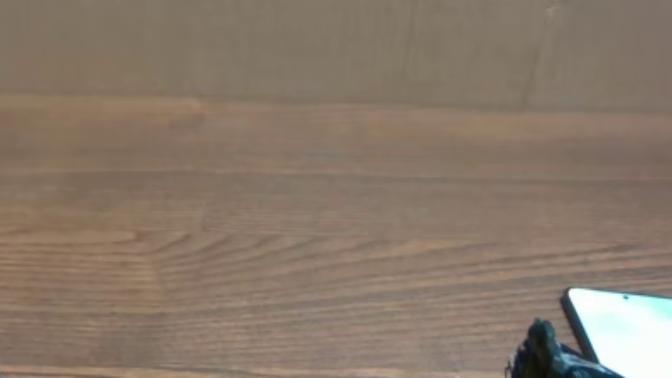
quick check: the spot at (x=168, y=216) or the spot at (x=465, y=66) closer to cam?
The spot at (x=168, y=216).
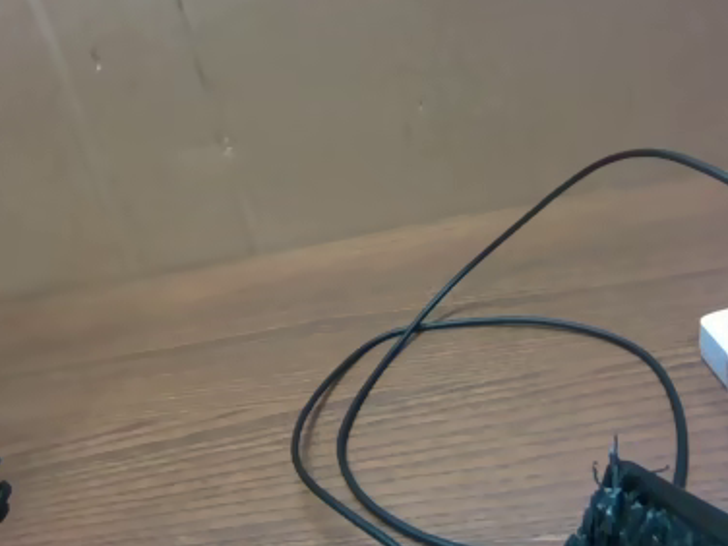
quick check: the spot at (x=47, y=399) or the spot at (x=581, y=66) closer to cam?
The spot at (x=47, y=399).
